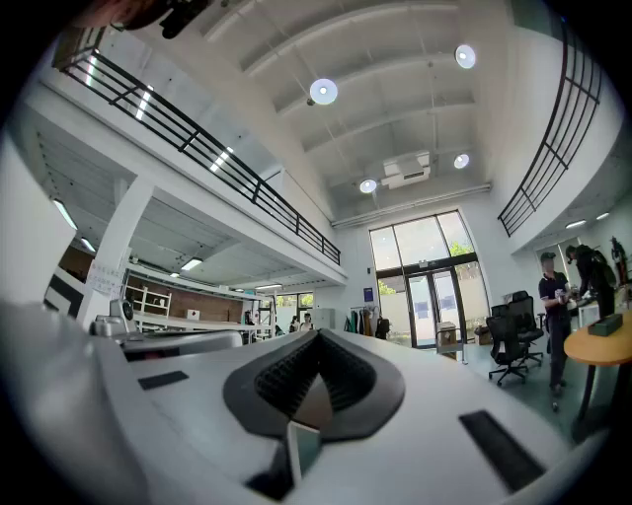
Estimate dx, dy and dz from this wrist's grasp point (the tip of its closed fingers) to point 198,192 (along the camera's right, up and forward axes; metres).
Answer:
(-1.444, 0.835, 1.340)

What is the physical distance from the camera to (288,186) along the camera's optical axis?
3876 millimetres

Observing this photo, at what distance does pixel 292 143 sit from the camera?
4013 mm

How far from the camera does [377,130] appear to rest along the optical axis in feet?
11.872

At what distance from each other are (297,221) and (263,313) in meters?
5.585

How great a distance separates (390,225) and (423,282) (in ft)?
8.201

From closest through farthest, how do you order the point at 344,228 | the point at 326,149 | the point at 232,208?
1. the point at 232,208
2. the point at 326,149
3. the point at 344,228

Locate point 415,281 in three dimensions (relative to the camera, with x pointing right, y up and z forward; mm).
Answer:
(3230, -817, 4510)

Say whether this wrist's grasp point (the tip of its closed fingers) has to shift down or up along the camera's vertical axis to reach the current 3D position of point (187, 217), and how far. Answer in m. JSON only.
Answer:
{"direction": "up", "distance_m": 0.694}

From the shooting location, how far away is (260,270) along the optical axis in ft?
14.591

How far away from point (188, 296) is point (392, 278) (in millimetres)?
8297

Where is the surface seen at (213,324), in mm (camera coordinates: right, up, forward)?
(-1293, -833, 1531)

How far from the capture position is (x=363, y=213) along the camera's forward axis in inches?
213.09

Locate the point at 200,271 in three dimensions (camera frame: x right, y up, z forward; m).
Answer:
(-4.002, -0.489, 4.308)

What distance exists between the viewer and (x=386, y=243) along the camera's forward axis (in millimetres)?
5410

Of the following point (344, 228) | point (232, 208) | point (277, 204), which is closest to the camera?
point (232, 208)

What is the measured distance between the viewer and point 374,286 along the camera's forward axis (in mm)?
4836

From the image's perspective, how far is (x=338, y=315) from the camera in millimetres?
5074

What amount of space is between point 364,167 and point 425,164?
2035mm

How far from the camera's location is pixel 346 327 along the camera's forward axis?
4558 millimetres

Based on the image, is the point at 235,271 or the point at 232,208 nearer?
the point at 232,208

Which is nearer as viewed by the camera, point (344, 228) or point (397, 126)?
point (397, 126)

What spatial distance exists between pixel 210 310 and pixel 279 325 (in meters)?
3.349

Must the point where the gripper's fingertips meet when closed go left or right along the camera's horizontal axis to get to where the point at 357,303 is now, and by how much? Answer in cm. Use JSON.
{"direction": "right", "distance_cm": 132.9}

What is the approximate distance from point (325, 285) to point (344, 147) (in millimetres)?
4932

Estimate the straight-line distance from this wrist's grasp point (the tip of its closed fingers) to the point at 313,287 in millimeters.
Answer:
5926

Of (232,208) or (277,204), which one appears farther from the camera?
(277,204)
